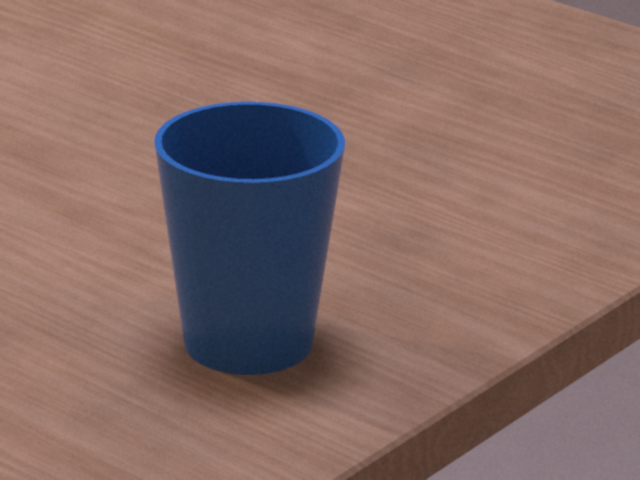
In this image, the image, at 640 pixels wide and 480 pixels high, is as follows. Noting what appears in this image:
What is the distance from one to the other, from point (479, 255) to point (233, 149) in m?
0.148

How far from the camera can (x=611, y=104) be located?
1369 mm

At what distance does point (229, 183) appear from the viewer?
1054 millimetres

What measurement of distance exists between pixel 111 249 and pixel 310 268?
0.494 feet

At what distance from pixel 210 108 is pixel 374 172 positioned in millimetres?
189

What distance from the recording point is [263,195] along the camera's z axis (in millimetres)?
1058

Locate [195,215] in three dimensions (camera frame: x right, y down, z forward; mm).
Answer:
(-52, -10, 1071)

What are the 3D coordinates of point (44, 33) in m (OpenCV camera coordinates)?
(-0.154, -0.115, 1.441)

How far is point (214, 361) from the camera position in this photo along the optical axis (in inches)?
43.67

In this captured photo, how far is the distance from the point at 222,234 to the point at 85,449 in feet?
0.345

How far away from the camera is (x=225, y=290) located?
42.73 inches

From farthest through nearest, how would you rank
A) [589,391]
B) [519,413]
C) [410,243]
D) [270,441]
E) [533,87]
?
[589,391] > [533,87] > [410,243] > [519,413] > [270,441]

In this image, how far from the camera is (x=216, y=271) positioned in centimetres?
108.1

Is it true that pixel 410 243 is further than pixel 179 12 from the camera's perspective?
No

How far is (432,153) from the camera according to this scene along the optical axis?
1311 millimetres

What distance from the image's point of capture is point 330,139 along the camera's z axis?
3.619 feet

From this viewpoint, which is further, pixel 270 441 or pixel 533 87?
pixel 533 87
